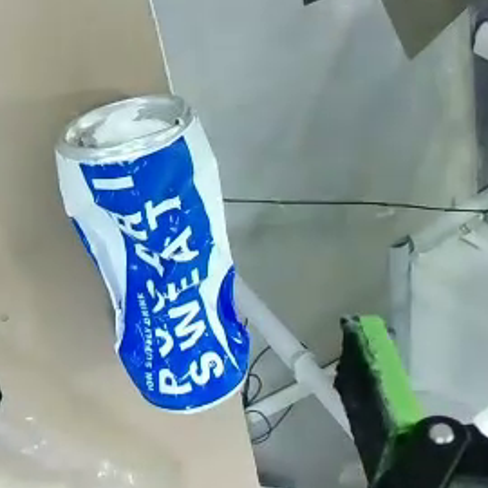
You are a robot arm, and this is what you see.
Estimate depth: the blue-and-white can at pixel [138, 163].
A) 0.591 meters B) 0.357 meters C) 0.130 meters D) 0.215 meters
D
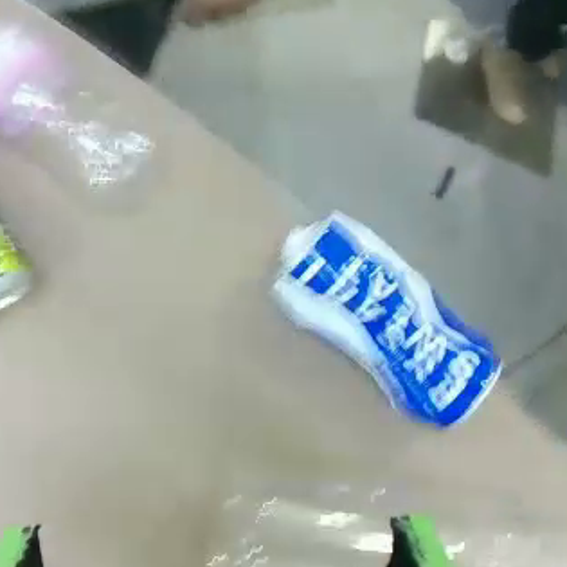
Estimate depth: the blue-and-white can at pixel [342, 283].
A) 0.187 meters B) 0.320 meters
B
